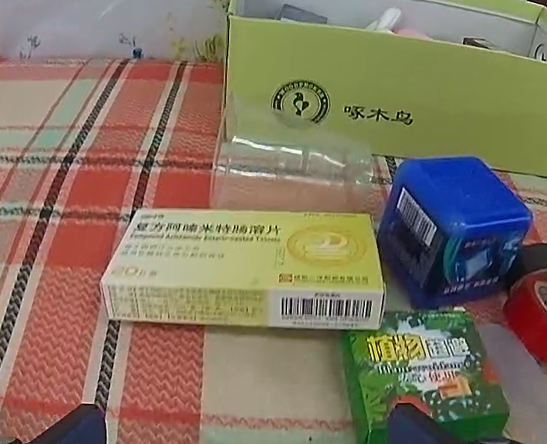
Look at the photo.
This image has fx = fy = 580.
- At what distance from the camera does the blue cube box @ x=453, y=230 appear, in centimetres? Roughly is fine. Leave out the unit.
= 24
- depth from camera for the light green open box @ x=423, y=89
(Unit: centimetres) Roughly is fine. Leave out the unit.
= 35
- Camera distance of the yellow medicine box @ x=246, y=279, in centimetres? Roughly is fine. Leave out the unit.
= 24
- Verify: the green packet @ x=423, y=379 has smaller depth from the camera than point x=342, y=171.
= yes
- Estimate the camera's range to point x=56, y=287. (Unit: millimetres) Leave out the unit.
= 261
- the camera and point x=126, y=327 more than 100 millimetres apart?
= yes
